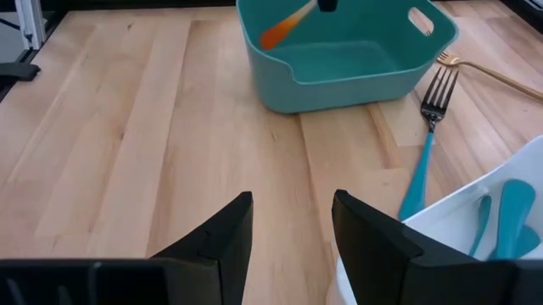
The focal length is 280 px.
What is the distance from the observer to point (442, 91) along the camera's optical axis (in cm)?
32.0

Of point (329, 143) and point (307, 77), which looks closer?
point (329, 143)

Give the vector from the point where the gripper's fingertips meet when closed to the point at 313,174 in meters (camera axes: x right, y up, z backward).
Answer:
(0.029, -0.001, -0.144)

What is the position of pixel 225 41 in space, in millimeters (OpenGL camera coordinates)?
(-63, 159, -385)

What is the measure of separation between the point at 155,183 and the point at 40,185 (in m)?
0.102

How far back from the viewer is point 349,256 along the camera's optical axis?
89mm

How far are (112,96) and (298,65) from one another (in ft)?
0.736

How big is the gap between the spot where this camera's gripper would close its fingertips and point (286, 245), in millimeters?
117

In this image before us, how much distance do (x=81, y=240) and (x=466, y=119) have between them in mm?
388

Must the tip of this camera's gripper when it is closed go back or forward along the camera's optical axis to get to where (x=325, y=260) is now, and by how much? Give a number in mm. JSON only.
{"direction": "forward", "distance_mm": 98}

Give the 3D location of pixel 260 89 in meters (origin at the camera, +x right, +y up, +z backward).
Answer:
(-0.009, 0.067, -0.286)

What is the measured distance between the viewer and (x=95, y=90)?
0.319 m

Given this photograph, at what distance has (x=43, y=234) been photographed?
0.215 meters

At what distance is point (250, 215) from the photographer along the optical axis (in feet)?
0.301

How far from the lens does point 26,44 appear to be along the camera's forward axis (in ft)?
1.197

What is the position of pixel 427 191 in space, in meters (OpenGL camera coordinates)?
(0.140, -0.034, -0.244)

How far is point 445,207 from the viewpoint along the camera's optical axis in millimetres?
192

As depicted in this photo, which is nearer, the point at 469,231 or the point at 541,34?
the point at 469,231

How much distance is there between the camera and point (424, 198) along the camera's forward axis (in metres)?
0.238

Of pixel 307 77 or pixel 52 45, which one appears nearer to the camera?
pixel 307 77

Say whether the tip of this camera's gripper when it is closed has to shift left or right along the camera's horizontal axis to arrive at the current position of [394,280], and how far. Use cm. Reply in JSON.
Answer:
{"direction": "right", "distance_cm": 1.9}

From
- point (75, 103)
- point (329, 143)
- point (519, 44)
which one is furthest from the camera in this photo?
point (519, 44)

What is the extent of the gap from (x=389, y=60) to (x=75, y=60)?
0.407 m

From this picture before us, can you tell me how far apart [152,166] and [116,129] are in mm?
67

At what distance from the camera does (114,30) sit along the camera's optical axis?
0.399m

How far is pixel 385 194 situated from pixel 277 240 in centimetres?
10.4

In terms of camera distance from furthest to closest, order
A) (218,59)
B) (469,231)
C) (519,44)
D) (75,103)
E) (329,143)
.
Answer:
(519,44) > (218,59) > (75,103) > (329,143) > (469,231)
